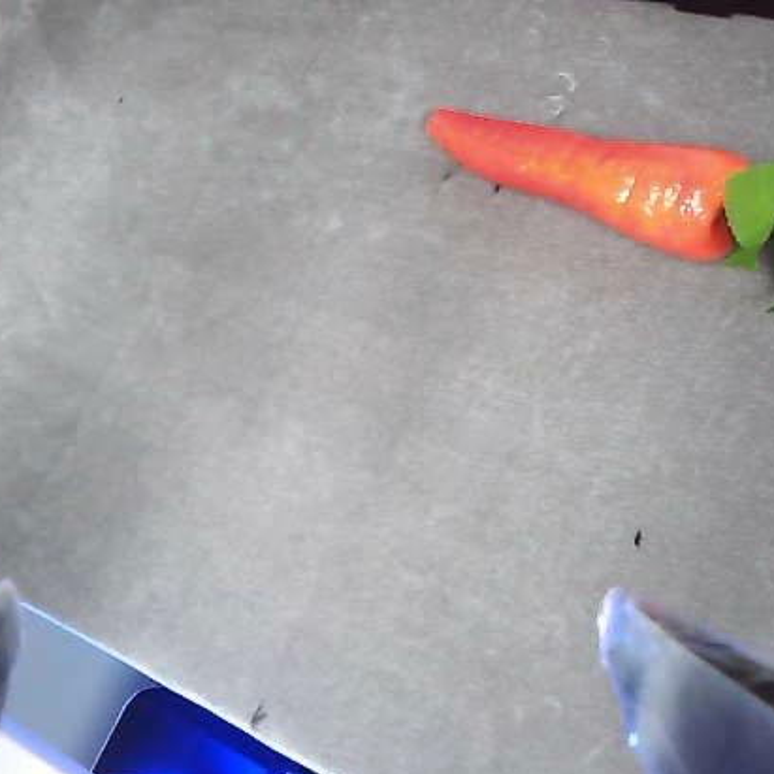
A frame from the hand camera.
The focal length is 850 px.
I can touch the carrot located at 586,172 with my fingertips by moving 106 millimetres to the right, 53 millimetres up and 235 millimetres forward.
